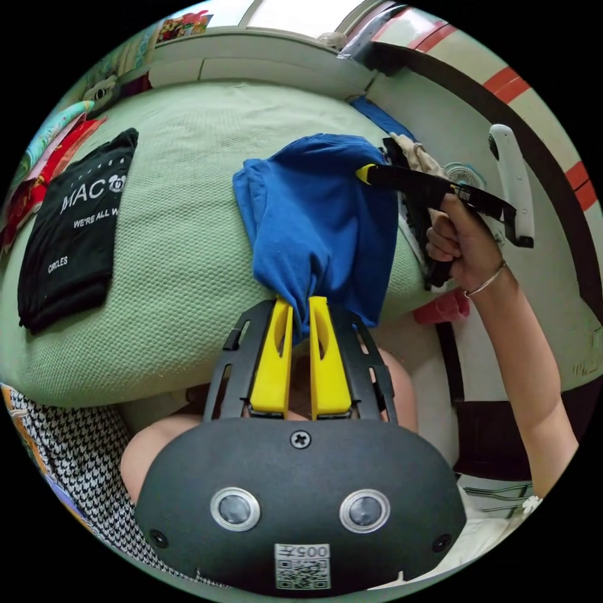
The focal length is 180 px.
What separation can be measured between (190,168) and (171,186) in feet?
0.205

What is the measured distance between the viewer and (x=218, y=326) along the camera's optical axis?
226 mm

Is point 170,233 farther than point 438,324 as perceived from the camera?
No

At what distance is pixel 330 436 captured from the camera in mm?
48

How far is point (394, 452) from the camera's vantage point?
4.1 cm

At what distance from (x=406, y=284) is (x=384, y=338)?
0.716m

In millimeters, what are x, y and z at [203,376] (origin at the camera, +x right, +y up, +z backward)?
(-159, -111, -237)

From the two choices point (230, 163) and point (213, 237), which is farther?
point (230, 163)

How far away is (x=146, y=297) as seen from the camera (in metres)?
0.196

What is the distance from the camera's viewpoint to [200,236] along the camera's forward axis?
0.236m

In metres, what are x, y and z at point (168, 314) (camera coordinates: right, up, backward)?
(-0.193, -0.013, -0.204)

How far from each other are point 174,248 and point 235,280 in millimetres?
114

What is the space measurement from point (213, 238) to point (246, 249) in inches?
2.26

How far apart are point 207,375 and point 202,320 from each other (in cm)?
9.2

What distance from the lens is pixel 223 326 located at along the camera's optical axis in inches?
8.99

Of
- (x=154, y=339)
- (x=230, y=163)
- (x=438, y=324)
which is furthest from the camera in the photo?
(x=438, y=324)

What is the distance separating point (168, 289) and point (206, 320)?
0.247 feet

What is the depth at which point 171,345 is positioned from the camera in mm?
203

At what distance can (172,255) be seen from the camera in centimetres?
21.5

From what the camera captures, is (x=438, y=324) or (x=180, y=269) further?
(x=438, y=324)

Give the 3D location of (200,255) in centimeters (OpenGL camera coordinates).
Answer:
(-15.5, 7.3, -22.9)

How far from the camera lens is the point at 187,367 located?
217 millimetres

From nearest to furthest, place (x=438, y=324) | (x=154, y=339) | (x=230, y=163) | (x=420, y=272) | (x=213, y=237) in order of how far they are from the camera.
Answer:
1. (x=154, y=339)
2. (x=213, y=237)
3. (x=230, y=163)
4. (x=420, y=272)
5. (x=438, y=324)
